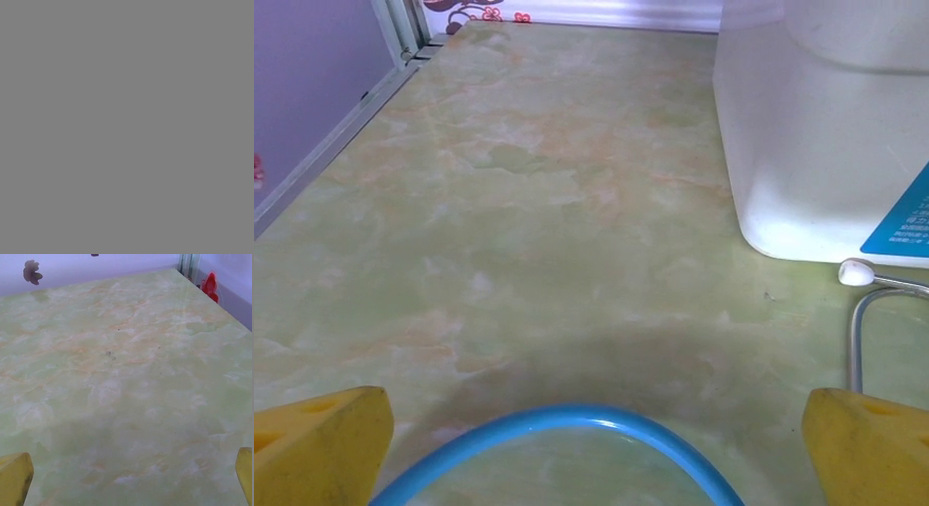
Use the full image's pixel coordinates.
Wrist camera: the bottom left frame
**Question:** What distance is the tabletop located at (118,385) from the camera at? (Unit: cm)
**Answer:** 21.4 cm

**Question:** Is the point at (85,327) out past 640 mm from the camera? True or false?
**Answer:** False

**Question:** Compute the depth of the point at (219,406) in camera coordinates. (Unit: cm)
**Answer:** 19.1 cm

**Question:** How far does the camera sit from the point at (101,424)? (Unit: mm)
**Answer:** 184 mm

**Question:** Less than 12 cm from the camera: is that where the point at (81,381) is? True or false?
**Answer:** False

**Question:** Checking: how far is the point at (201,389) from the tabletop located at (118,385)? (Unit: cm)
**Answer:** 8.5 cm

